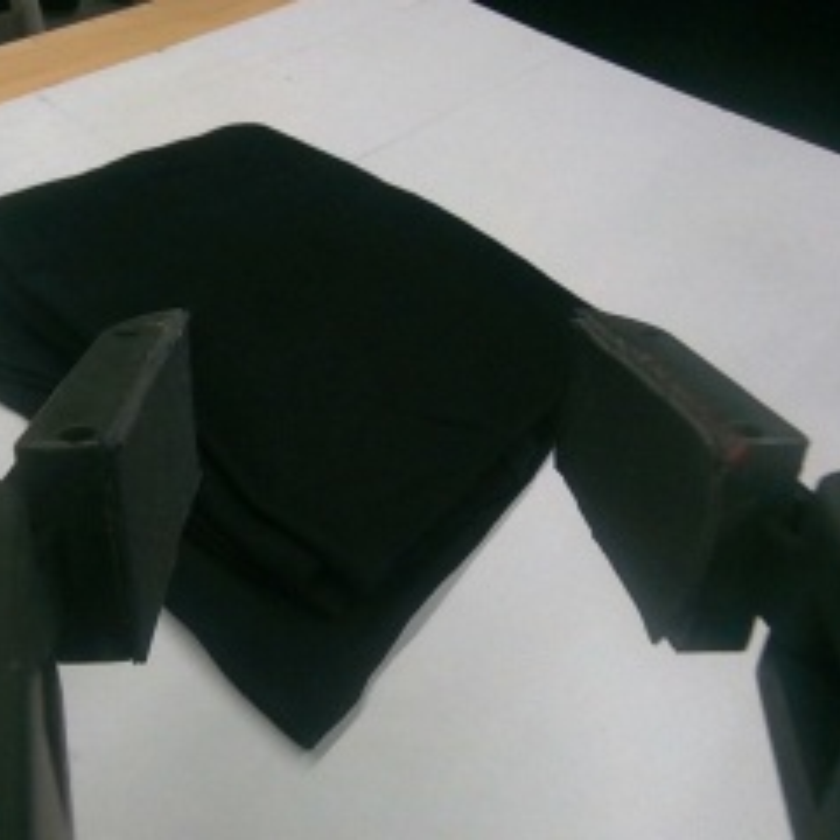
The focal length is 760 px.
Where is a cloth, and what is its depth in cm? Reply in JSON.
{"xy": [379, 327], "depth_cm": 25.6}
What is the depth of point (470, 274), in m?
0.276
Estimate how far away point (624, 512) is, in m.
0.096
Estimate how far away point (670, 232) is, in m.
0.344
